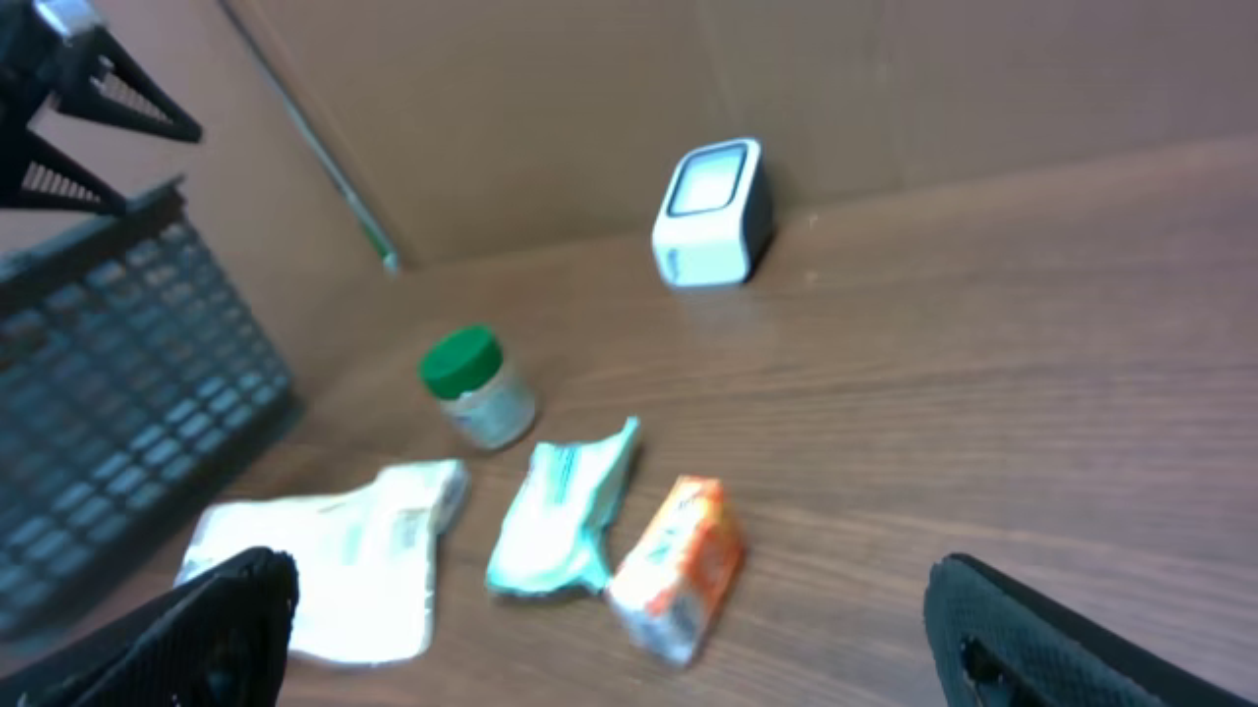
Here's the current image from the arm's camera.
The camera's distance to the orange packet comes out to 29.4 cm.
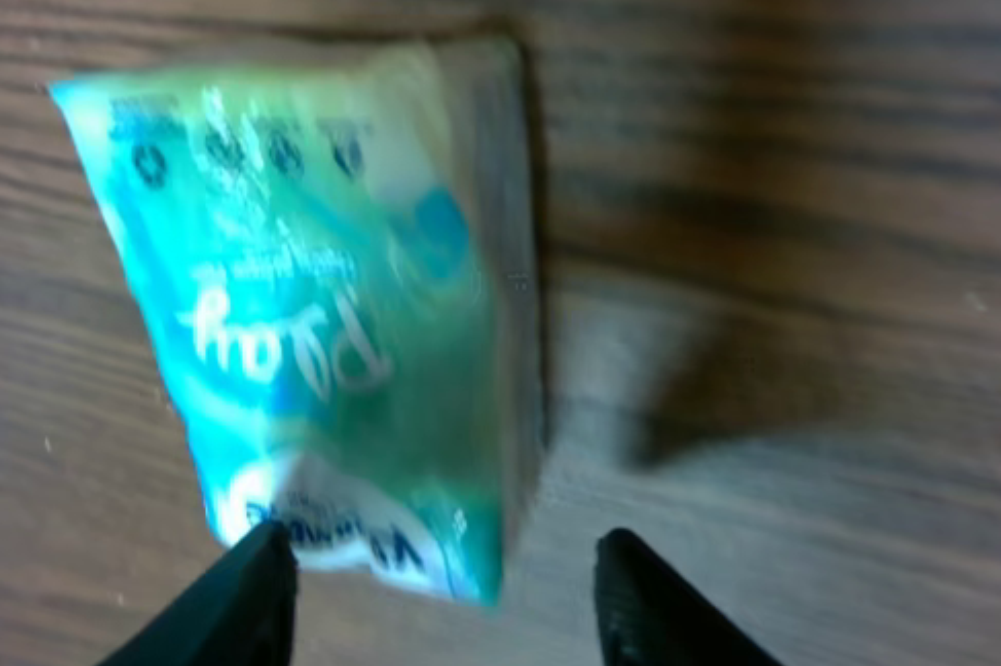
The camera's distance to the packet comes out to 7.0 cm.
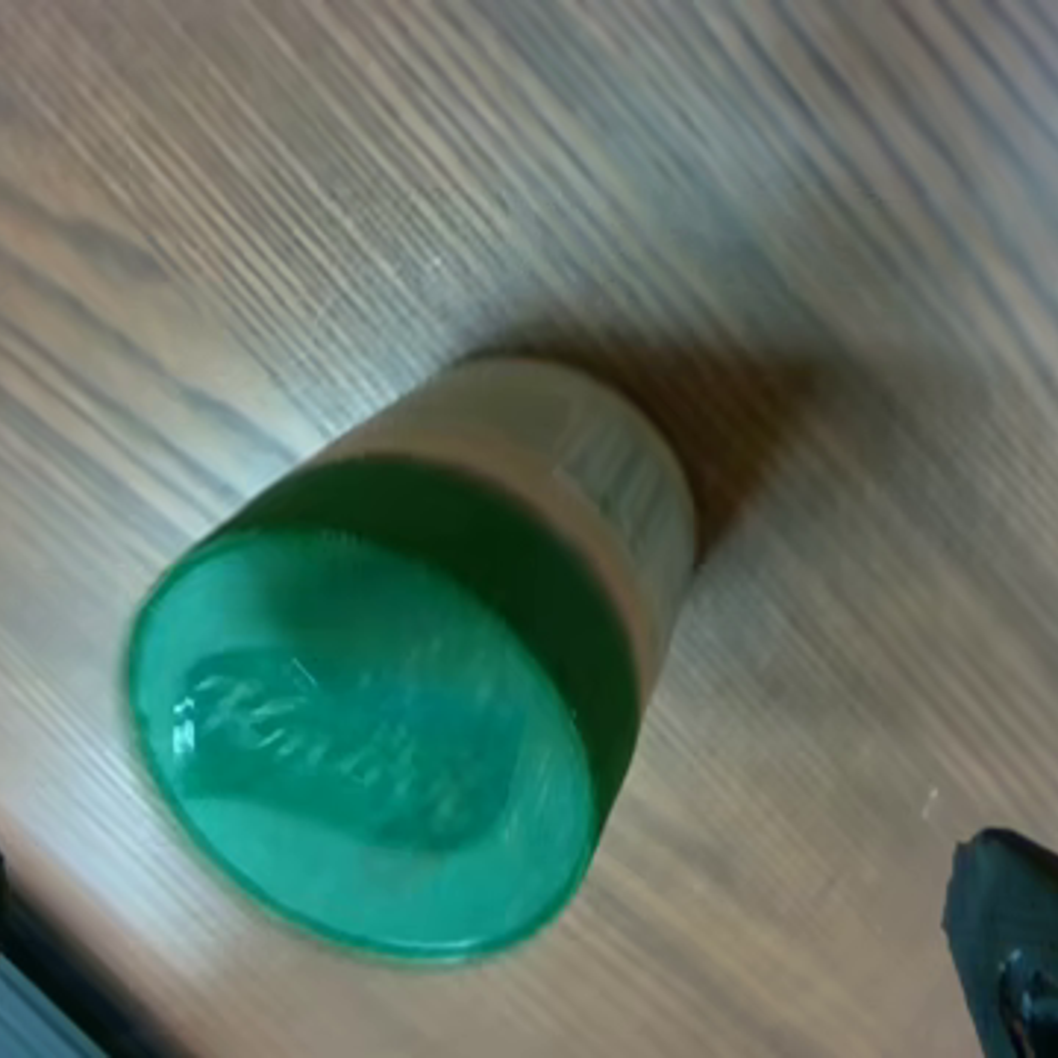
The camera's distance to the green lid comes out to 11.4 cm.
